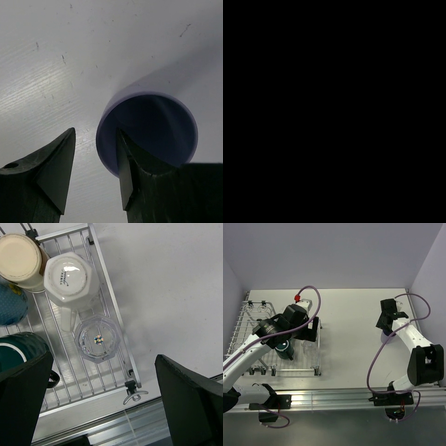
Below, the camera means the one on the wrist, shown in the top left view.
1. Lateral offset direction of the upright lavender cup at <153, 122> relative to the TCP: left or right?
Right, as far as I can tell.
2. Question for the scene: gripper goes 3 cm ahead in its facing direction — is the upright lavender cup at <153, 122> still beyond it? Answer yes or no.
Yes.
